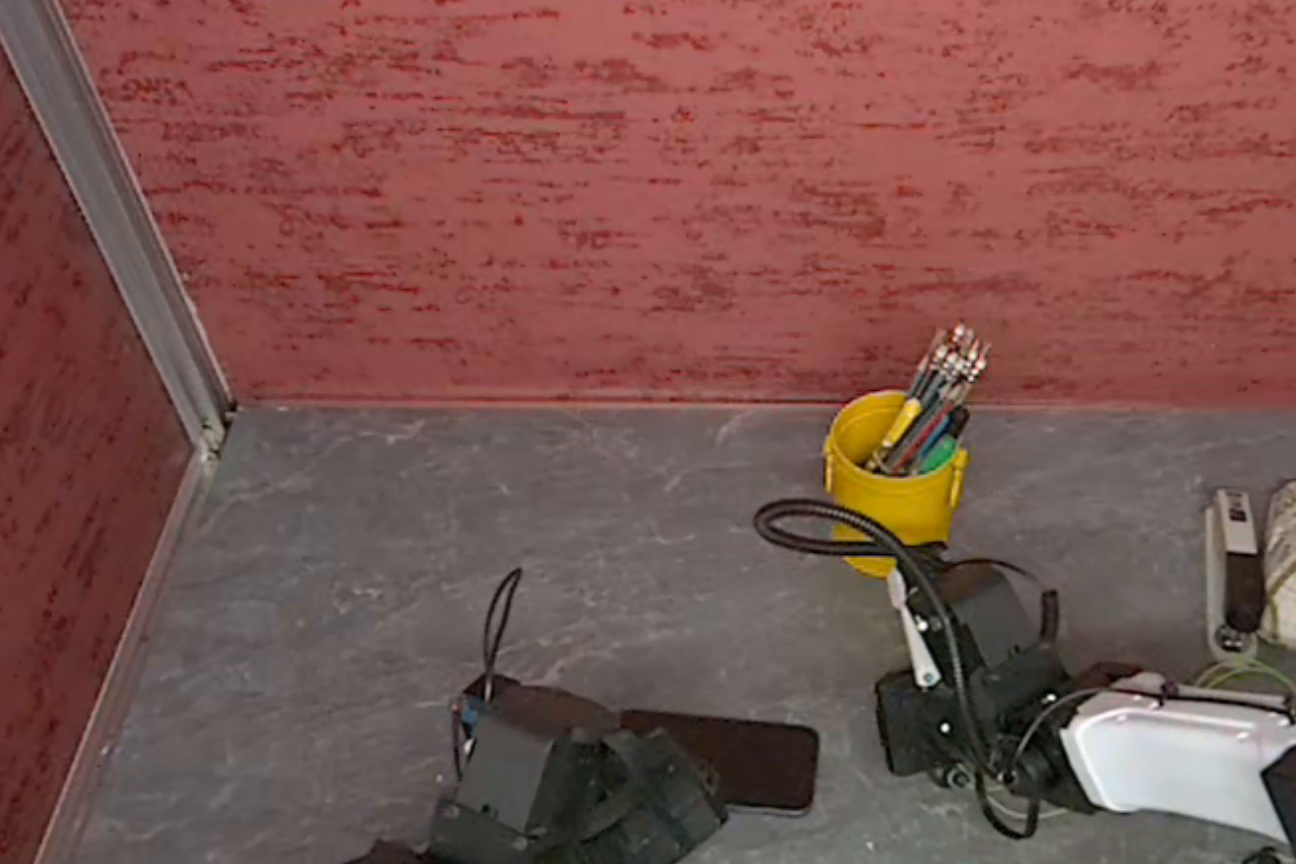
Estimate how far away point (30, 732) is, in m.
1.017
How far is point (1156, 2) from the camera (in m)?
0.974
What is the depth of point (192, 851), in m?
0.975
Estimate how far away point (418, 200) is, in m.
1.105
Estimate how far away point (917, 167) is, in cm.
106.8
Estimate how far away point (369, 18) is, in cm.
98.6
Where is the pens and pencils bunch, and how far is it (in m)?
(926, 430), 1.051 m
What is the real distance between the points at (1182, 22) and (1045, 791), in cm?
54.5
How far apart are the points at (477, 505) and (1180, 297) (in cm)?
60.1
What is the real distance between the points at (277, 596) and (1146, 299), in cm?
73.2
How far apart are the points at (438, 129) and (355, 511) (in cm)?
31.9
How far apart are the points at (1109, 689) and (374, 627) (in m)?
0.606
